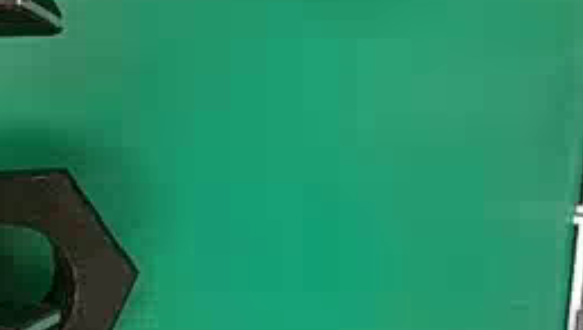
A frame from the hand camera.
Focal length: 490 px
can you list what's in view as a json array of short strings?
["green surface", "dark angular piece with a round hole", "dark piece with a shiny edge in the top left corner", "white thing at the right edge"]
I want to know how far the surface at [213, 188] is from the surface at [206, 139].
Between the surface at [213, 188] and the surface at [206, 139], the distance is 0.026 m.
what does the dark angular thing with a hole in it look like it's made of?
dark metal, by the look of it
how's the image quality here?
low-res with blocky compression
